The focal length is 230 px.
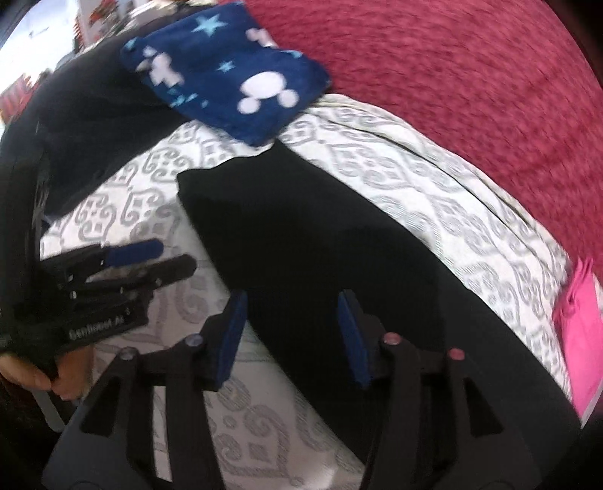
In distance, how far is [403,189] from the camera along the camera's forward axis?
0.277 meters

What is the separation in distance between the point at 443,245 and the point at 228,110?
1.211 feet

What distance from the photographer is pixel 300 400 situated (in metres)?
0.146

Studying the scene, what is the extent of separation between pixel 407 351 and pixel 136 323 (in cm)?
13.8

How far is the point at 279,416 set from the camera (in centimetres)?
13.7

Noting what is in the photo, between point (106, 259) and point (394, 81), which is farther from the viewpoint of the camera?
point (394, 81)

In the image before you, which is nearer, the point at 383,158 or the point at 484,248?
the point at 484,248

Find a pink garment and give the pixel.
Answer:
(580,332)

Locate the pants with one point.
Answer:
[302,241]

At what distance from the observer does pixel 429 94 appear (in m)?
0.264

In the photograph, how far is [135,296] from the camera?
0.347ft

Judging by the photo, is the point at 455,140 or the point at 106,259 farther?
the point at 455,140

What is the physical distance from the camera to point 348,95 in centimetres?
36.4

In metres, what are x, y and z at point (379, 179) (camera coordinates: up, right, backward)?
(0.086, 0.113, -0.288)

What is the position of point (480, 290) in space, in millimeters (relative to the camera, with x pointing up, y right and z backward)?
(-51, 204, -192)

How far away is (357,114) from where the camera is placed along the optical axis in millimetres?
338

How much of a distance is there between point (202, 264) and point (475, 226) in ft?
1.064

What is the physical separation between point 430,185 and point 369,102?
19.5cm

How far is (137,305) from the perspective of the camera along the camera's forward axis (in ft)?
0.345
